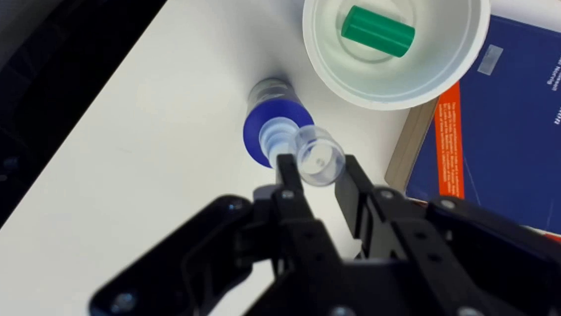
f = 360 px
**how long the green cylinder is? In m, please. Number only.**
0.066

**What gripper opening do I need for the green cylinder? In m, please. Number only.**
0.030

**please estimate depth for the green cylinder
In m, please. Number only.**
0.338

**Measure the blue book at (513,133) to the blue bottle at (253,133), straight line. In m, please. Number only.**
0.264

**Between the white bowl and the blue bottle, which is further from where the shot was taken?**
white bowl

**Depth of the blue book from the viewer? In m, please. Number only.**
0.347

